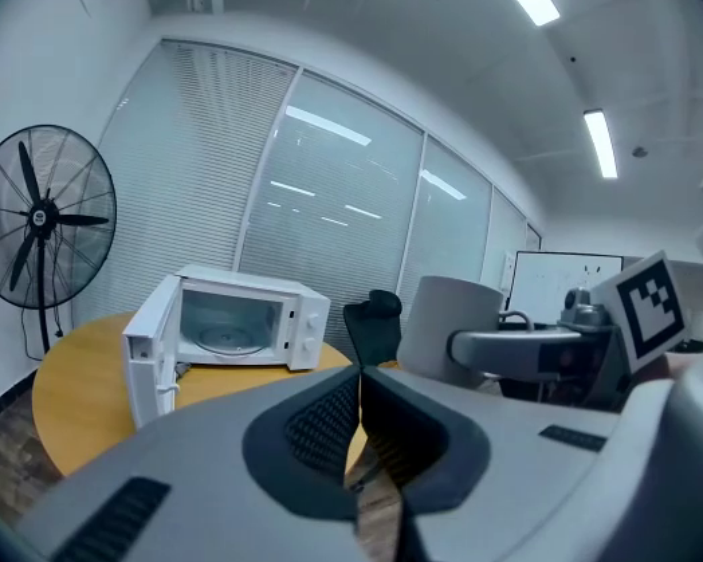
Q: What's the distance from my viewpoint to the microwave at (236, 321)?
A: Around 72.1 cm.
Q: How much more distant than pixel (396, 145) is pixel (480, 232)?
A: Around 53.4 cm.
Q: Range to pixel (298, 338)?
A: Around 59.6 cm.
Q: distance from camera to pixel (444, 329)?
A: Around 15.8 cm.
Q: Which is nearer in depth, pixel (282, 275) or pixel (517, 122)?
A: Pixel (282, 275).
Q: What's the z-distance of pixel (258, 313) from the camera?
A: Around 75.9 cm.
